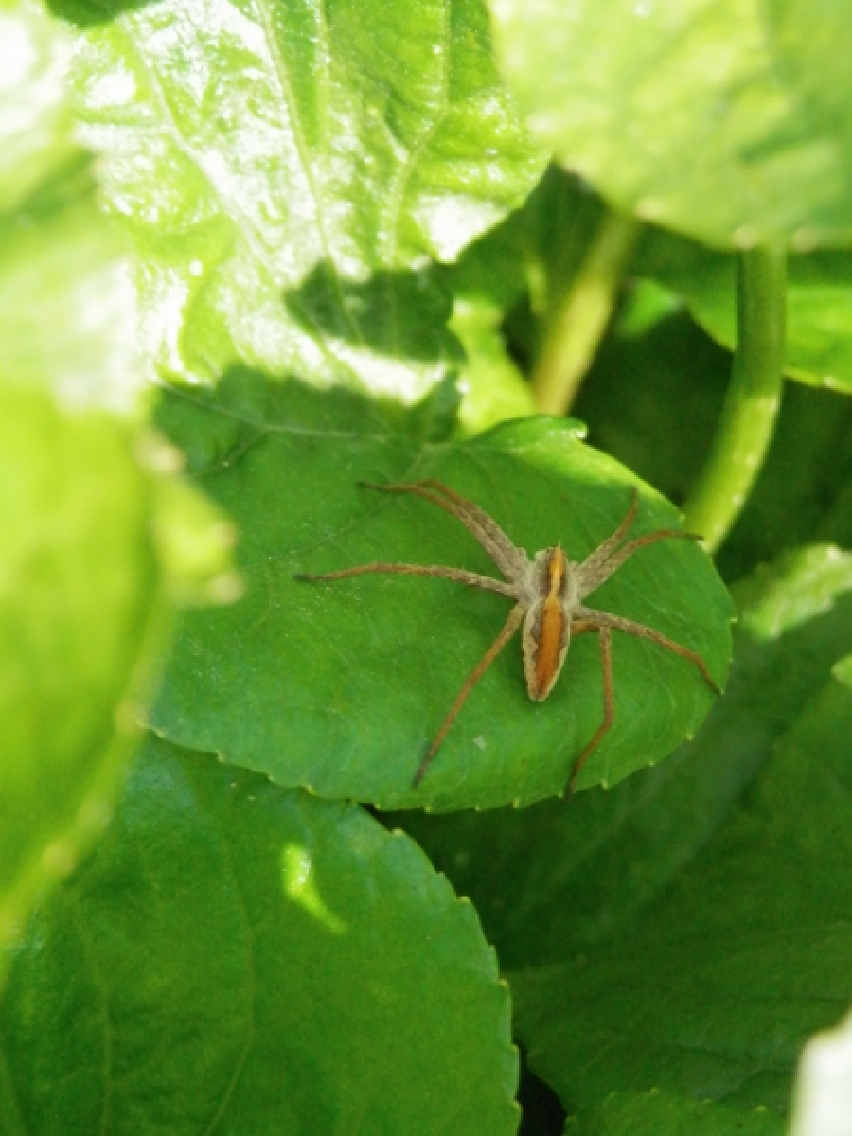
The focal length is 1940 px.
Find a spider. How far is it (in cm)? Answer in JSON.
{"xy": [538, 604], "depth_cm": 15.5}
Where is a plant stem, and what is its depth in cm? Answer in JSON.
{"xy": [745, 396], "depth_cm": 16.0}
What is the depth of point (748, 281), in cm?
15.2
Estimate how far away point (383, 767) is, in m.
0.137
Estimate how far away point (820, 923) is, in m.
0.156
